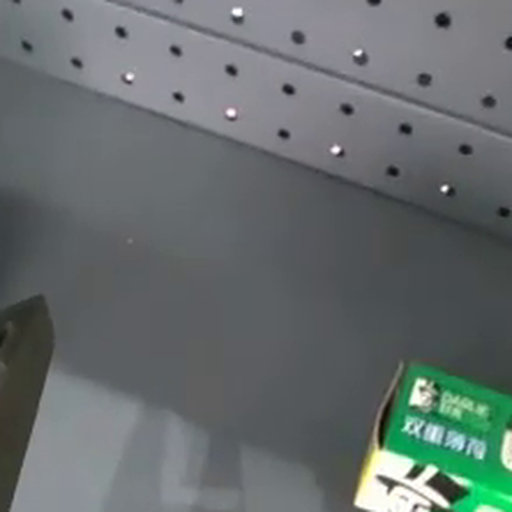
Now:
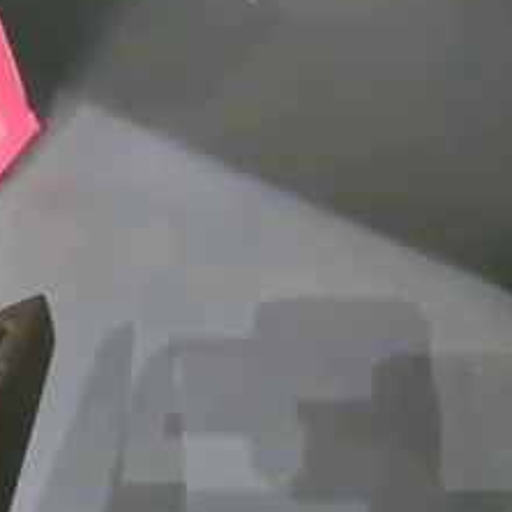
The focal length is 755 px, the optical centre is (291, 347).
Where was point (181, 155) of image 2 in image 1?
[74, 385]
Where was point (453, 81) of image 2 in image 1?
[293, 300]
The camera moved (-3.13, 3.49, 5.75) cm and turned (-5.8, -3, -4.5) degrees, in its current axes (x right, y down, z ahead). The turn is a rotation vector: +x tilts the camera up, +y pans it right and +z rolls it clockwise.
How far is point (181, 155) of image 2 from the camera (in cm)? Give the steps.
In image 1: (74, 385)
Lens distortion: small
Without the rotation = (74, 385) rotated by (5.8, 3, 4.5) degrees = (117, 293)
Shift in y = 293 − 155 = 138 px
Pixels from centre = 293 − 347 = -54 px
Depth = (focal length × move down − pixels from centre × move ahead) ÷ shift = (755 × 3.49 − (-54) × 5.75) ÷ 138 = (2634.95 − (-310.5)) ÷ 138 = 2945.45 ÷ 138 = 21.3 cm
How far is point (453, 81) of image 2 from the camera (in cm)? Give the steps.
In image 1: (293, 300)
Lens distortion: small
Without the rotation = (293, 300) rotated by (5.8, 3, 4.5) degrees = (340, 224)
Shift in y = 224 − 81 = 143 px
Pixels from centre = 224 − 347 = -123 px
Depth = (focal length × move down − pixels from centre × move ahead) ÷ shift = (755 × 3.49 − (-123) × 5.75) ÷ 143 = (2634.95 − (-707.25)) ÷ 143 = 3342.2 ÷ 143 = 23.4 cm
